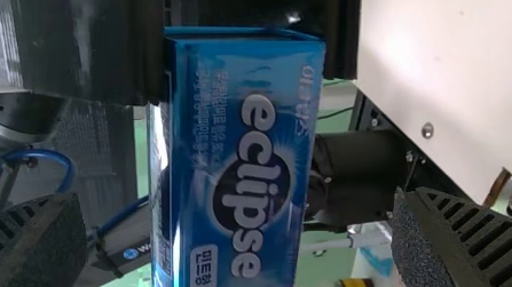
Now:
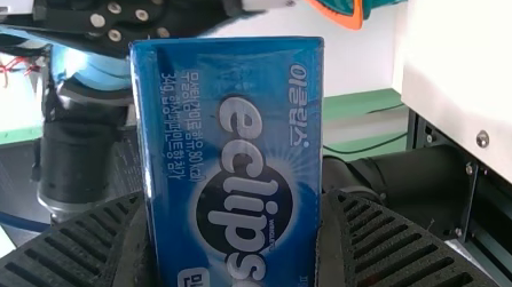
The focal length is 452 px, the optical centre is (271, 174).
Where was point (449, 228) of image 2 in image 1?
[381, 210]
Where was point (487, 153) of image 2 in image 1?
[429, 144]
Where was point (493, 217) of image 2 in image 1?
hidden
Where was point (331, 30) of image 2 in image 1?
out of view
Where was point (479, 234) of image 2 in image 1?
hidden
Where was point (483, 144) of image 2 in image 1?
[428, 135]
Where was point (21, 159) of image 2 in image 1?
out of view
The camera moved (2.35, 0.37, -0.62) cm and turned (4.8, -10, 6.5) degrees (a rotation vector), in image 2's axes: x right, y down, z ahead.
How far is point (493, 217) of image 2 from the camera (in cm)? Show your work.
In image 1: hidden, so can't triangulate
Depth by eye ≈ 39.6 cm
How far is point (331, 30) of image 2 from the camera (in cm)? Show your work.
In image 1: out of view, so can't triangulate
Depth by eye ≈ 73.4 cm
